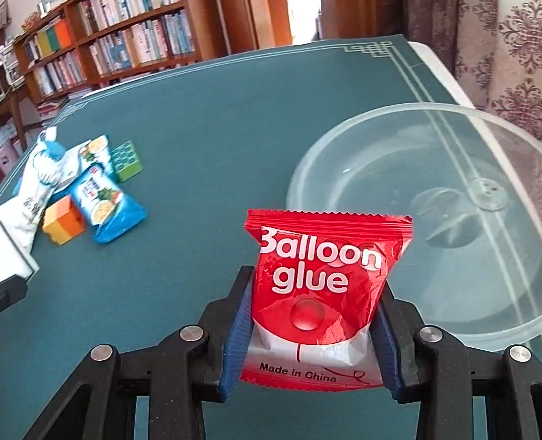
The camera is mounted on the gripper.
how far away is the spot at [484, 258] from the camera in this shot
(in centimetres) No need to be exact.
18 centimetres
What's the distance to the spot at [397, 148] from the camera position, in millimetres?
261 millimetres
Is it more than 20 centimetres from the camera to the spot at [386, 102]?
yes
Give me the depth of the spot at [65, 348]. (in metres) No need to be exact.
0.20 metres
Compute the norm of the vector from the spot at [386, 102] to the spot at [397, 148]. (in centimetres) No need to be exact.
10 centimetres
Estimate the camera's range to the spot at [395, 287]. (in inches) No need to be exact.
7 inches
